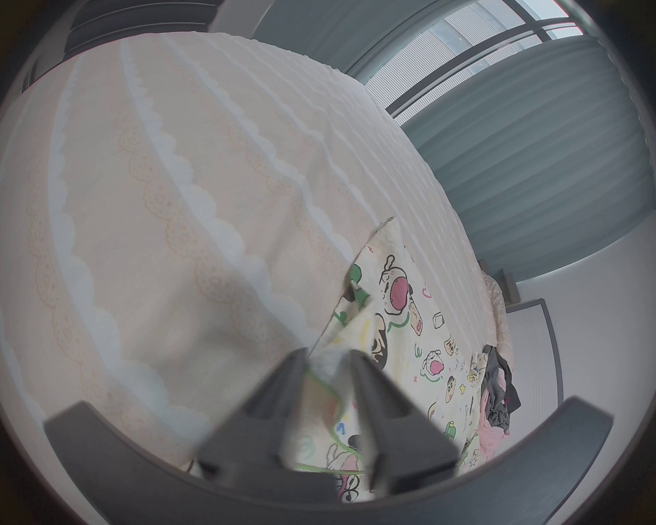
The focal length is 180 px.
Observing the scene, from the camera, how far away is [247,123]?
0.414ft

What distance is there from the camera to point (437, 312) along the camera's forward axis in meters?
0.236

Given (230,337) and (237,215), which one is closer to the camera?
(230,337)

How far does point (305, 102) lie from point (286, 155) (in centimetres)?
16.1

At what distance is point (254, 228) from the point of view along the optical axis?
0.337ft

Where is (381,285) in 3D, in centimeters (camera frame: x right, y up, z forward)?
(4.7, -2.0, 15.3)

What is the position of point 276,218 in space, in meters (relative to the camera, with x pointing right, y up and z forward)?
(-0.034, 0.030, 0.116)

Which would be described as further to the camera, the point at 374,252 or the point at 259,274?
the point at 374,252

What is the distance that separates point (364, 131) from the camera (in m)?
0.323

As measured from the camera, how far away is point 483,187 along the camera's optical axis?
942mm

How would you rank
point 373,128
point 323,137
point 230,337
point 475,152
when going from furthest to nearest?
1. point 475,152
2. point 373,128
3. point 323,137
4. point 230,337

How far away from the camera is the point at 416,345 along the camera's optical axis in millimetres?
170

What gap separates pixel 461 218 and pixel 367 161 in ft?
4.429

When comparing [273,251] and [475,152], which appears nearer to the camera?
[273,251]

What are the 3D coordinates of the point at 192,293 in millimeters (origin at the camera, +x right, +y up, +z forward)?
(-64, -15, 71)

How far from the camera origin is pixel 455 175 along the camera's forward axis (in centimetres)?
101.1

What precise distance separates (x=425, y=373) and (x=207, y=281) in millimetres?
229

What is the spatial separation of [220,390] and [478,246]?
5.773 ft

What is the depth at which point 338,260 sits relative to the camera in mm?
139

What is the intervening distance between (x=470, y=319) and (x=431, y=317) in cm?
31.8

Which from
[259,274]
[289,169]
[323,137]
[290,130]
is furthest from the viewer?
[323,137]

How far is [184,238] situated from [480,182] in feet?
5.052

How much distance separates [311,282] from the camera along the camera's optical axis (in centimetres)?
11.6
